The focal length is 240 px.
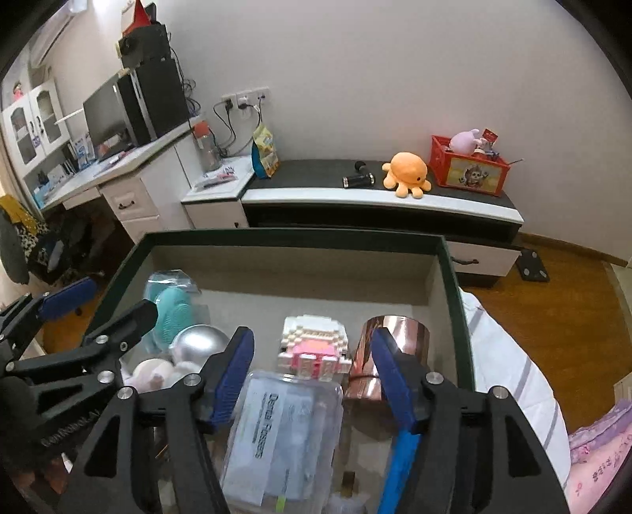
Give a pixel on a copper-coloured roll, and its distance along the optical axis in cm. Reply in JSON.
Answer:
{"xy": [409, 335], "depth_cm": 13.0}

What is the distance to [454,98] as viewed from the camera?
713 mm

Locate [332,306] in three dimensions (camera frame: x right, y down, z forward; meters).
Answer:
(0.017, 0.029, 0.195)

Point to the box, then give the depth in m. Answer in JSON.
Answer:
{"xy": [450, 272], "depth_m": 0.140}

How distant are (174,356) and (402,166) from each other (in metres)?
0.871

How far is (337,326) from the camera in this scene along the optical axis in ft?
0.499

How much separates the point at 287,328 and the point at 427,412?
0.108 meters

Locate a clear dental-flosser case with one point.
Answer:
[283, 431]

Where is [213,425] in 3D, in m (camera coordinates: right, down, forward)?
(-0.031, 0.049, 0.062)

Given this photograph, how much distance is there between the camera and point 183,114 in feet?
2.796

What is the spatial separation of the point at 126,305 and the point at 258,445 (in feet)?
0.581

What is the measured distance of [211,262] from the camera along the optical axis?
0.217 m

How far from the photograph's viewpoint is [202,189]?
3.112ft

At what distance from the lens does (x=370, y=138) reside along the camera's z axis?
3.147 feet

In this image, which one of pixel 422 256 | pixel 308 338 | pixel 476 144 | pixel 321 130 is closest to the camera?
pixel 308 338

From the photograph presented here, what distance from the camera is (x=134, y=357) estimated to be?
0.562ft

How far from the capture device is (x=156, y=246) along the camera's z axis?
21.5 cm

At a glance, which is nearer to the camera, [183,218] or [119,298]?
[119,298]

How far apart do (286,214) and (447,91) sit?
0.891 m

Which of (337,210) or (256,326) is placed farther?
(337,210)
